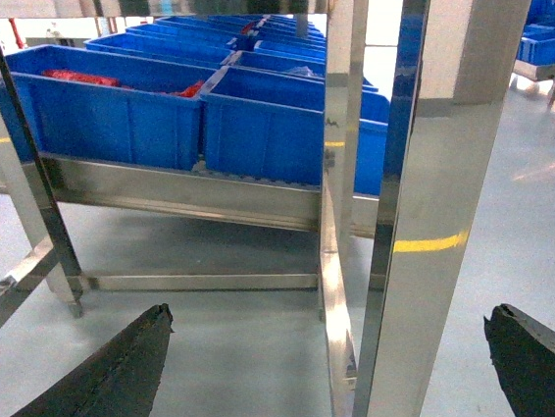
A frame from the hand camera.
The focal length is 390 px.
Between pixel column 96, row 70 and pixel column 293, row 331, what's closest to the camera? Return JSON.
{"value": "pixel column 293, row 331"}

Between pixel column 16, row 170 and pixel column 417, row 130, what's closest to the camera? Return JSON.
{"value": "pixel column 417, row 130"}

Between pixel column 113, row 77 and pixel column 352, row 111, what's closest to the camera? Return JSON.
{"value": "pixel column 352, row 111"}

